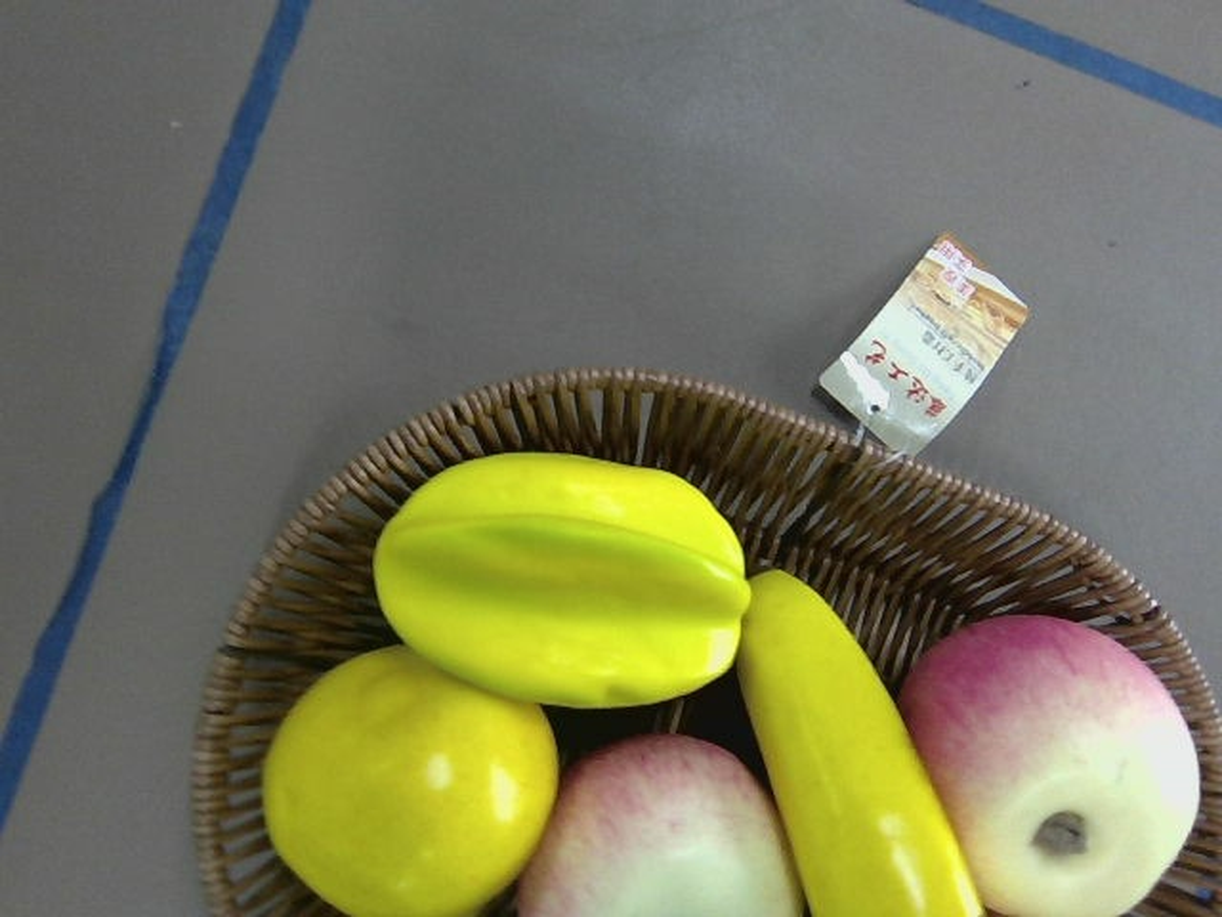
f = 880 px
check: width of the starfruit at (566, 581) < 1 inch? Answer yes or no.
=> No.
How far off is the starfruit at (566, 581) from the lemon at (409, 778)? Reply in plain English.
=> Around 2.4 inches.
Measure longest side of the starfruit at (566, 581). Reply in plain English.
=> About 3.9 inches, I think.
What distance is the lemon from the camera at? Reply in plain English.
=> Roughly 8.4 inches.
